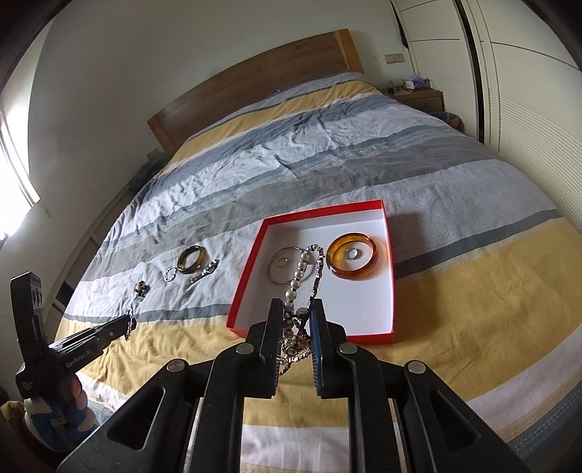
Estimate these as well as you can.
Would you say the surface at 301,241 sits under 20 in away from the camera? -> yes
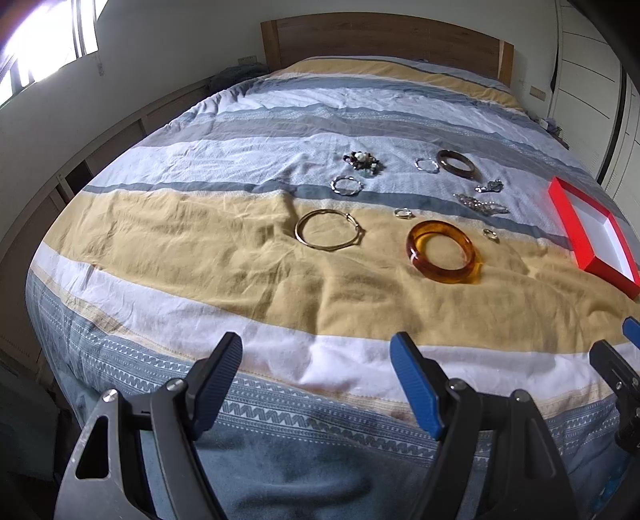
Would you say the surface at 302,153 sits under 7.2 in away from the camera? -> no
